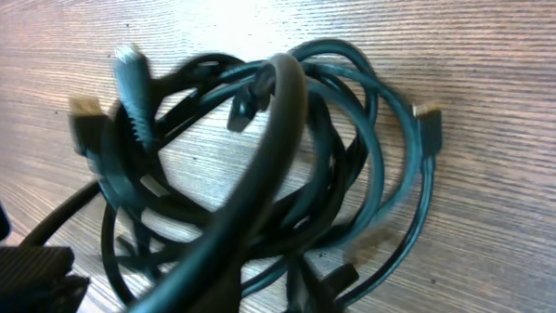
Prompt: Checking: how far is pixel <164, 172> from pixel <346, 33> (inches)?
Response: 7.1 in

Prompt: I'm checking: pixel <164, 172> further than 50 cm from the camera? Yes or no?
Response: no

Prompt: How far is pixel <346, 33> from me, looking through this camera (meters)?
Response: 0.163 m

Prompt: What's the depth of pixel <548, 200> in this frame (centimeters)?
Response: 13.7 cm

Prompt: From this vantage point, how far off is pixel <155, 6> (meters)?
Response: 0.225 m

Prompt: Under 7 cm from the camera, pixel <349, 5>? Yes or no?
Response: no

